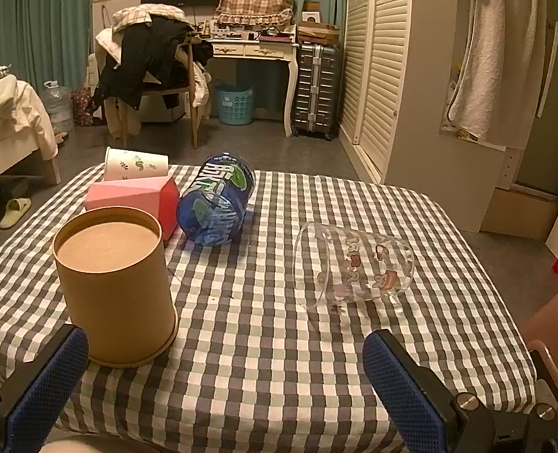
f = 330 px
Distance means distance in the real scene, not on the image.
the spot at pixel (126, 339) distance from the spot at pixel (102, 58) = 202cm
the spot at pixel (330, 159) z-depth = 211cm
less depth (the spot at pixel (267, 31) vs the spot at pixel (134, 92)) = The spot at pixel (134, 92)
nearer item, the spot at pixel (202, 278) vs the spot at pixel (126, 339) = The spot at pixel (126, 339)
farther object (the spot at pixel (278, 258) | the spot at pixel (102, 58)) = The spot at pixel (102, 58)
